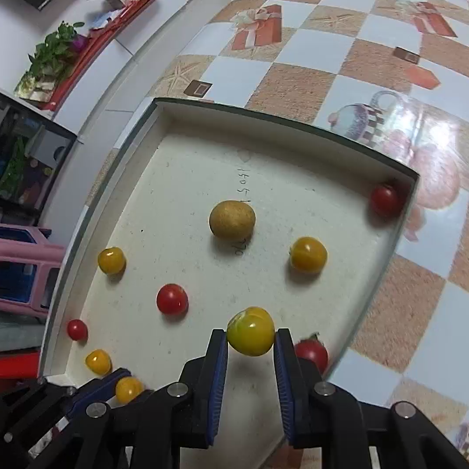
From the camera's view, a person staring at the yellow-green tomato at pixel (251, 328) hears 'look at the pink stool at pixel (19, 262)'. Which way do they turn, left or right? Return JSON. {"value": "left"}
In a depth visualization where nearer surfaces are drawn brighter, which would appear brighter, the pink stool at pixel (19, 262) or the yellow-green tomato at pixel (251, 328)? Return JSON. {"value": "the yellow-green tomato"}
A laser rangefinder at the camera fires one pulse that strikes both the yellow-green tomato at pixel (251, 328) and the pink stool at pixel (19, 262). Does the reflection off the yellow-green tomato at pixel (251, 328) come back later? Return JSON. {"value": "no"}
Is a right pan the correct fix for the pink stool at pixel (19, 262) being off-centre? Return JSON. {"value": "no"}
Cutting away the image from the top down, is the yellow tomato at pixel (308, 254) gone before the yellow-green tomato at pixel (251, 328)? Return JSON. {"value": "yes"}
